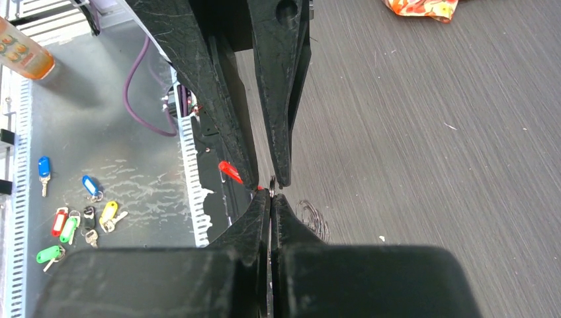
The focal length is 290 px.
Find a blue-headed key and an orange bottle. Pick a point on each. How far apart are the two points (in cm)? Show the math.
Blue-headed key: pixel (43, 160), depth ≈ 59.4 cm
Orange bottle: pixel (24, 56), depth ≈ 59.8 cm
Offset across the image ≈ 22.4 cm
Depth offset = 59.8 − 59.4 = 0.4 cm
Total distance = √(offset across the image² + depth offset²) = √(22.4² + 0.4²) = 22.4 cm
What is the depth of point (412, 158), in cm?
51.1
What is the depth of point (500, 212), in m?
0.468
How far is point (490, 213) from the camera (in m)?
0.470
